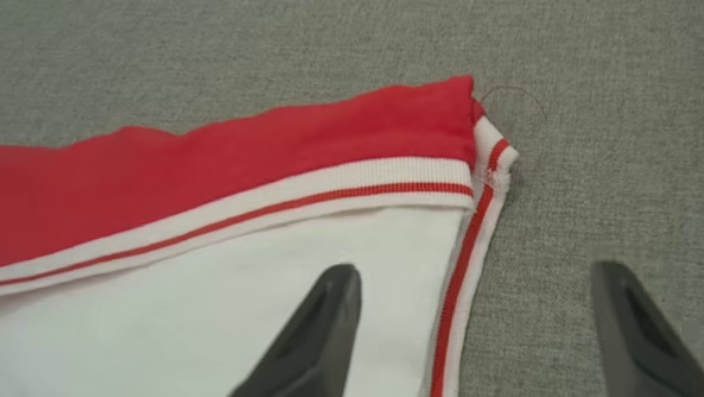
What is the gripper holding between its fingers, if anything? Nothing is clearly held
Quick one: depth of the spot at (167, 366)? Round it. About 7 inches.
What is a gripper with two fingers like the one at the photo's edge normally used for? Grasping and moving objects
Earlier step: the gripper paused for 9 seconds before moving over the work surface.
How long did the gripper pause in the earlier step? The gripper paused for 9 seconds.
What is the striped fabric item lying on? A grey textured surface
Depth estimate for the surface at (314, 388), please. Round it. 3 inches or so.
